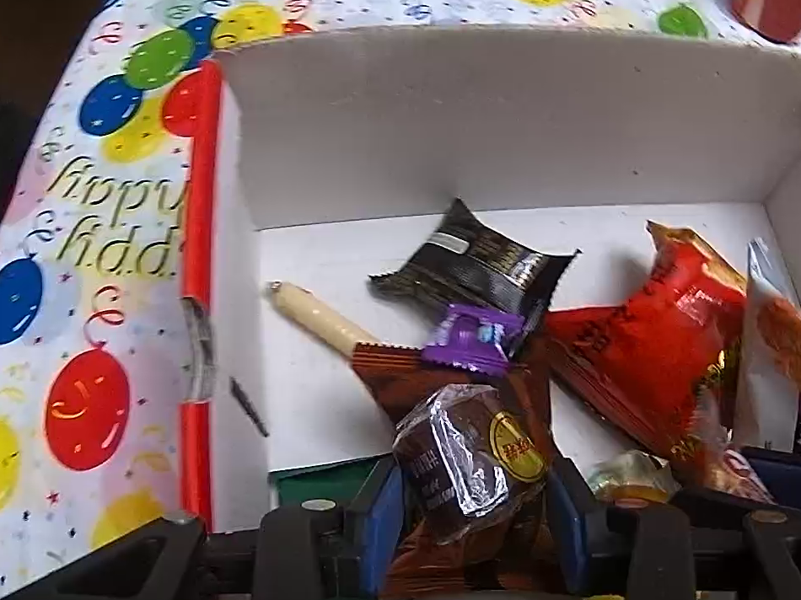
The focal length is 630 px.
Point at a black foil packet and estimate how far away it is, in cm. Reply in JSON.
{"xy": [464, 263], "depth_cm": 25.3}
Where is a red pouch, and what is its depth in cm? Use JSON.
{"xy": [637, 361], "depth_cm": 22.7}
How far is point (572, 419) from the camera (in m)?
0.263
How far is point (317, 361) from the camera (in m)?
0.258
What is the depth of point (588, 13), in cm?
38.2
